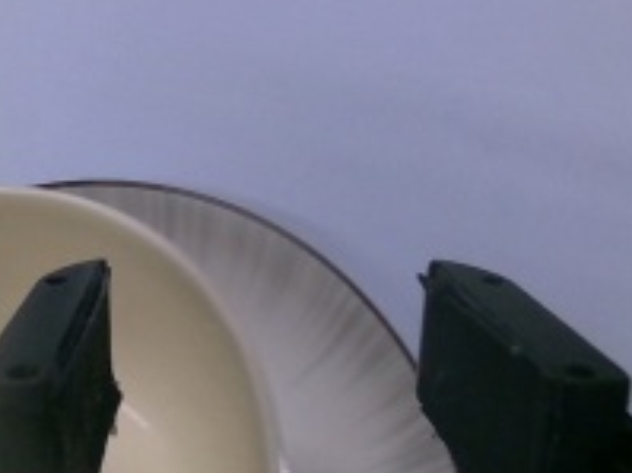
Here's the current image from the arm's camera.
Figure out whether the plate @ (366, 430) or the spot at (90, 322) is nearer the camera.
The spot at (90, 322), it seems.
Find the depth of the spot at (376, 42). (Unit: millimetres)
Estimated at 259 mm.
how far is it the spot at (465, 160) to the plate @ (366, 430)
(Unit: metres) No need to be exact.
Around 0.10 m, point to point.
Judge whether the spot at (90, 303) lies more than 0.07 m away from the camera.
Yes
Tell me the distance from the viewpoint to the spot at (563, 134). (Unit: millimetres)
Somewhere near 241 mm.
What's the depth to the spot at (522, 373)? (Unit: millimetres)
It's 81 mm away.
